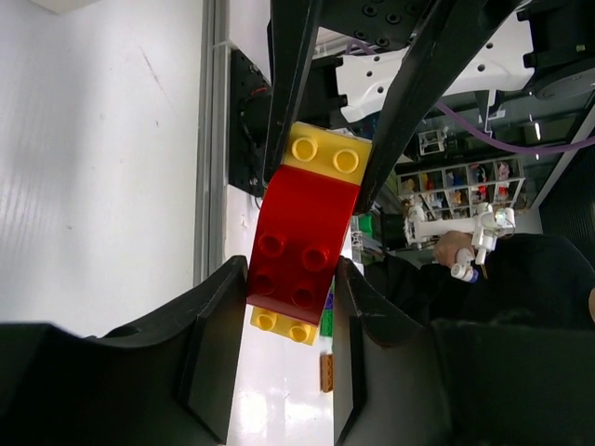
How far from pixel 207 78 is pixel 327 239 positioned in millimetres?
388

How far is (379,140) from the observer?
13.0 cm

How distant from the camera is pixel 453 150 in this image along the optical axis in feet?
15.683

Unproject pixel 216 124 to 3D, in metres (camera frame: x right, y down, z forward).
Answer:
(-0.100, -0.124, 0.446)

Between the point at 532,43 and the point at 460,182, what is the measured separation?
5251mm

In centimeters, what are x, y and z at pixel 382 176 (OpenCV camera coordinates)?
(3.1, -1.9, 13.5)

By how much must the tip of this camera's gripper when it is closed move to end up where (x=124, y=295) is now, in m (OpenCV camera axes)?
(-0.140, 0.042, 0.157)

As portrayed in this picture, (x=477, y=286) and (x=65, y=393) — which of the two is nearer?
(x=65, y=393)

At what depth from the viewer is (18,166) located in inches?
9.57

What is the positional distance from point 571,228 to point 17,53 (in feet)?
17.570

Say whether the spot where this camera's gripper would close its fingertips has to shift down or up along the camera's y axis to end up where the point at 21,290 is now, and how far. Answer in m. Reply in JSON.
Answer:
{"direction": "down", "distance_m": 0.025}

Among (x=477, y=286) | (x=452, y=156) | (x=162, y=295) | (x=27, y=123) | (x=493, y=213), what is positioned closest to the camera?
(x=27, y=123)

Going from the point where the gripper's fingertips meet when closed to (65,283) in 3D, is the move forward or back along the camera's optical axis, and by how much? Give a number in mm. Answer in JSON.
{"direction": "forward", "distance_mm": 113}

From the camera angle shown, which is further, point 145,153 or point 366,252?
point 366,252

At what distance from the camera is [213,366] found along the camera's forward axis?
0.098m

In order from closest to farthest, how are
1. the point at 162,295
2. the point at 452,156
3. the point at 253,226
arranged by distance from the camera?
the point at 162,295 < the point at 253,226 < the point at 452,156

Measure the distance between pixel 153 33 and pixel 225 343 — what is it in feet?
1.221

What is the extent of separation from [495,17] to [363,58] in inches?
12.66

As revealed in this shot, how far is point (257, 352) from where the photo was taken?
0.470m

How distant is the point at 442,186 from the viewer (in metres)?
5.238

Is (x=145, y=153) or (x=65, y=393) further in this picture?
(x=145, y=153)

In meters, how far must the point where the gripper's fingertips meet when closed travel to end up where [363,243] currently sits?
0.797

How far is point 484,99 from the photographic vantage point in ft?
2.139

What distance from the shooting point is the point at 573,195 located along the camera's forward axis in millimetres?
4290

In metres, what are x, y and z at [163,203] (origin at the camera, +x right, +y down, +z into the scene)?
(-0.132, -0.022, 0.358)

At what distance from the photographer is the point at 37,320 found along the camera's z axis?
25.0 cm

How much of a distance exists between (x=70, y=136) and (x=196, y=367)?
268 millimetres
